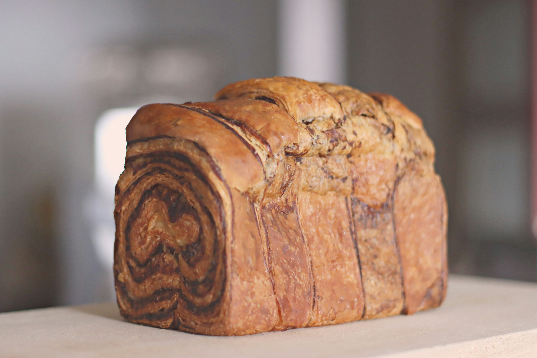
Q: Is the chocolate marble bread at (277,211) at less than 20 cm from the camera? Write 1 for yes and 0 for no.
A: 0
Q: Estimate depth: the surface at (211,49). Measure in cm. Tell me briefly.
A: I'd estimate 79.4 cm.
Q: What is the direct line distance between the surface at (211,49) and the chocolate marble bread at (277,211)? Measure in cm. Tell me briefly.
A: Somewhere around 29.7 cm.
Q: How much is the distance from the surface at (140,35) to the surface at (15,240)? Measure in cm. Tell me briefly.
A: Roughly 19.4 cm in a straight line.
